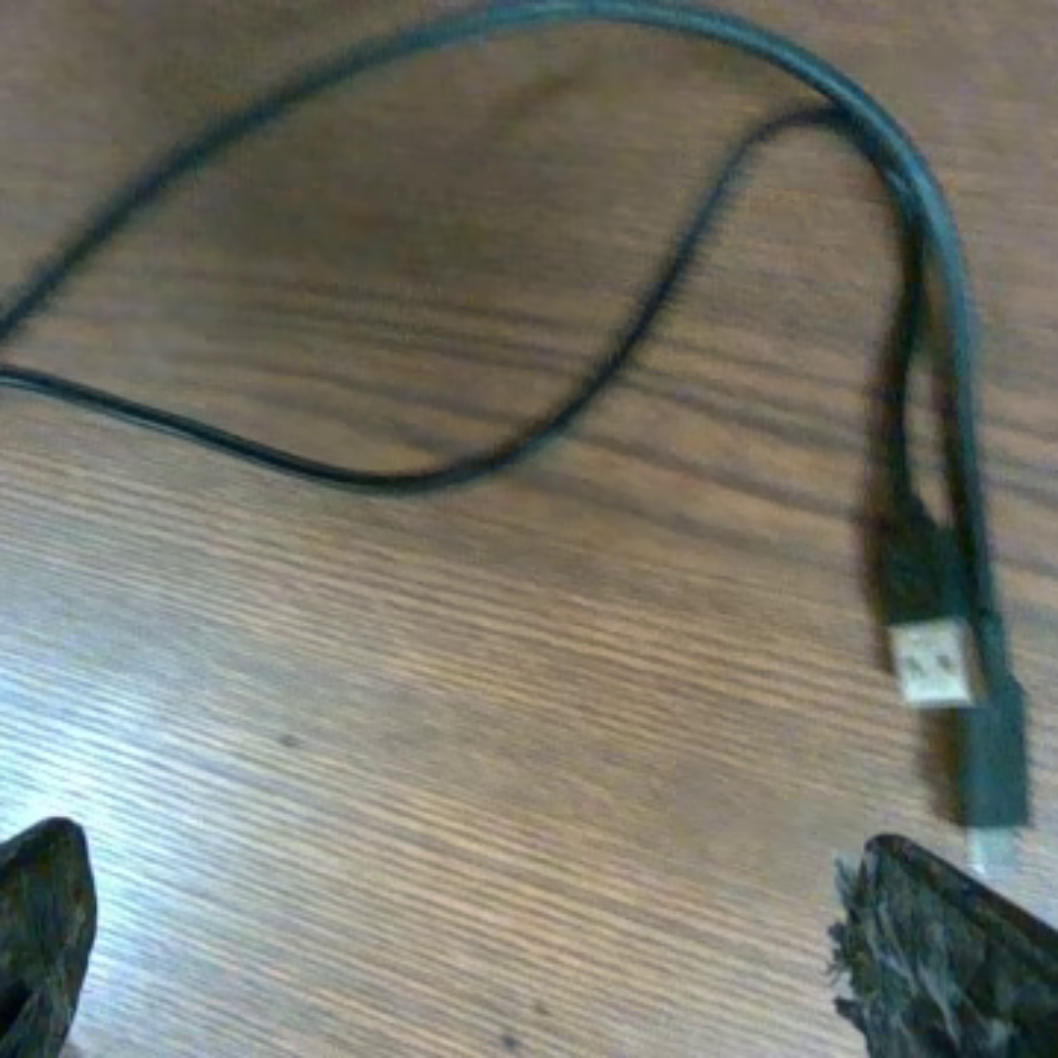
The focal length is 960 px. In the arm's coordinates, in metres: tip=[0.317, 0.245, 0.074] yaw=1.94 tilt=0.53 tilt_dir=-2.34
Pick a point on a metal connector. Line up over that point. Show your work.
Metal connector: at (936, 662)
Where the gripper would land: (589, 740)
Gap right in the image ≈ 0.059 m
Gap up in the image ≈ 0.016 m
Image right, in the arm's axes = (cos(yaw), sin(yaw)) = (cos(1.94), sin(1.94)) = (-0.361, 0.933)
Image up, in the arm's axes = (-sin(yaw), cos(yaw)) = (-0.933, -0.361)
Move = gap right · image right + gap up · image up = 0.059 · (-0.361, 0.933) + 0.016 · (-0.933, -0.361) = (-0.036, 0.049) m
New position = tip + move = (0.317, 0.245) + (-0.036, 0.049) = (0.281, 0.294) m
Distance to move = √((-0.036)² + 0.049²) = 0.061 m
Already lined up (within 0.02 m)? 0.061 ≥ 0.02, so no
